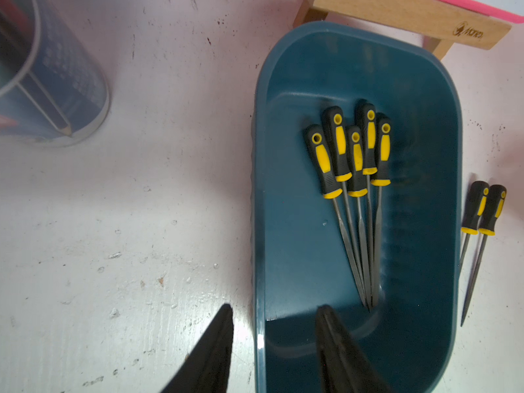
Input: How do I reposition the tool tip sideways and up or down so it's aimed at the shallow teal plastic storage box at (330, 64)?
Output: 4.2 centimeters right; 9.4 centimeters up
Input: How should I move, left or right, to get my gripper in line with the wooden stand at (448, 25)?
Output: right
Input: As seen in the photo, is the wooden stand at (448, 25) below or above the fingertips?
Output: above
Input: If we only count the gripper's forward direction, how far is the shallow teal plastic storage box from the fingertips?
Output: 12.4 centimeters
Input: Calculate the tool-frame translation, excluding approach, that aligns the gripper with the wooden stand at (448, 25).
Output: 14.1 centimeters right; 12.2 centimeters up
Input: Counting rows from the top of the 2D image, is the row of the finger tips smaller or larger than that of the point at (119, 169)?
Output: larger
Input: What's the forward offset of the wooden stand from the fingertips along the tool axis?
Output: 15.3 centimeters
